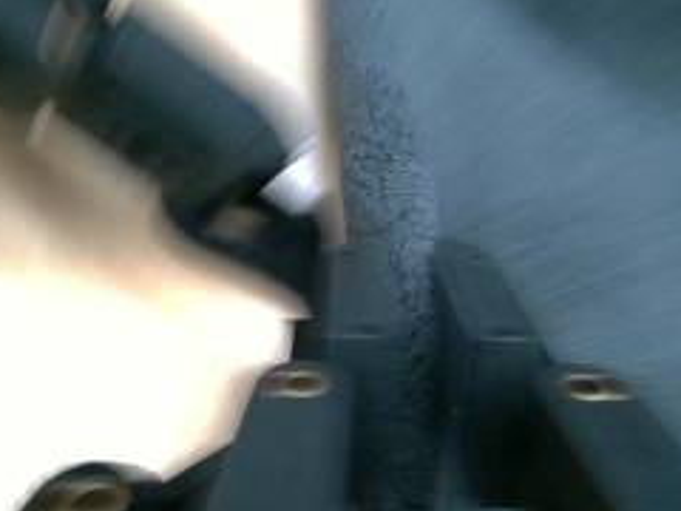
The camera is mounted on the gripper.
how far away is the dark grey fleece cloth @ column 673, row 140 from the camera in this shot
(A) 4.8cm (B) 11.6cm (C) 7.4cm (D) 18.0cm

(D)

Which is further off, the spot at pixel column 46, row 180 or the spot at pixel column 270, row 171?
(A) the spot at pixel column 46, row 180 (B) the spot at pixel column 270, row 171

(A)

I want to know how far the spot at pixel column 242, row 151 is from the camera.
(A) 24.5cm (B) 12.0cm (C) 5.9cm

(B)

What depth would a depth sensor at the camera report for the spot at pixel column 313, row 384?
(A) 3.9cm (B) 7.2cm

(B)

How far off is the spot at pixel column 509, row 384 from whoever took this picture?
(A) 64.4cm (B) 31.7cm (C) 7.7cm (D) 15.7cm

(C)

